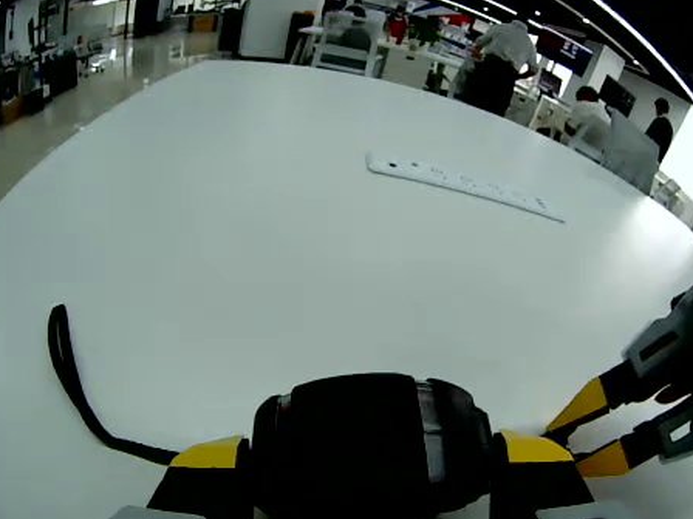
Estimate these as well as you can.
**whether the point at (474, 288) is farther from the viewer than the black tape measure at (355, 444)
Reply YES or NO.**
YES

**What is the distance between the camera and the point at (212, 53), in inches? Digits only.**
159.4

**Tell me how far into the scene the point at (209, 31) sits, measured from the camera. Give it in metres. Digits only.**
4.443

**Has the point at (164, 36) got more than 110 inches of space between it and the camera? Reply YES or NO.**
YES

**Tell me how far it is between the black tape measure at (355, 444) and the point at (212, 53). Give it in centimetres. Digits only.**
555.0

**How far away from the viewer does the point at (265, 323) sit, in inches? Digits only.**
7.7

